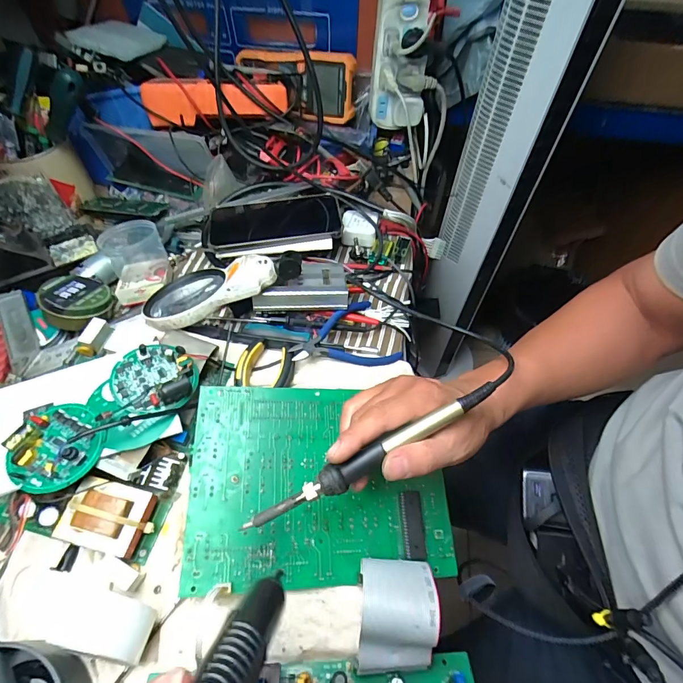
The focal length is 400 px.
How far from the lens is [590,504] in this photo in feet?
1.15

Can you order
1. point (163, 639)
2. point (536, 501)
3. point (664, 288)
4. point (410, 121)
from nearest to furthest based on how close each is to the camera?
point (163, 639)
point (664, 288)
point (536, 501)
point (410, 121)

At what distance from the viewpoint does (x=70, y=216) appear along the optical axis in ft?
1.71

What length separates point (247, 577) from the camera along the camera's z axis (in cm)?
30.0

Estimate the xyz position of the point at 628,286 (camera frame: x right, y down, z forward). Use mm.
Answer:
(268, -52, 374)

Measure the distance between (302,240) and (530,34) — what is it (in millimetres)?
408

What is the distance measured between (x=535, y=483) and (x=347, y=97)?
550mm

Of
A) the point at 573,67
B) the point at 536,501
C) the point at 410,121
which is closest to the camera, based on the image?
the point at 536,501

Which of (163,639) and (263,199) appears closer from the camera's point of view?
(163,639)

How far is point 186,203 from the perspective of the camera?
551 millimetres

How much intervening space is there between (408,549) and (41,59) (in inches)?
26.52

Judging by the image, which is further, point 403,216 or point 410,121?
point 410,121

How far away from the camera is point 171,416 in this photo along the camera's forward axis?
0.35 metres

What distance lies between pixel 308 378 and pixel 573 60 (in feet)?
1.73

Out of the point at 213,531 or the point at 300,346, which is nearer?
the point at 213,531

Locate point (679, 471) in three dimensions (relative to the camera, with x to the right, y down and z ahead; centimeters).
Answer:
(24.4, 9.4, 29.0)

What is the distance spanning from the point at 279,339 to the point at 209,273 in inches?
4.70

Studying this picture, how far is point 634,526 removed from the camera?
0.31m

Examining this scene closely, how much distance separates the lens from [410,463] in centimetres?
28.2

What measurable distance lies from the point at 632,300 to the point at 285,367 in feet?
1.09

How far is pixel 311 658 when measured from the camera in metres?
0.29

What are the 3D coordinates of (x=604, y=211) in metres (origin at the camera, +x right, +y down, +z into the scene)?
(0.796, -0.393, 1.214)

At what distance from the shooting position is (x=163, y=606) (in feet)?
1.01
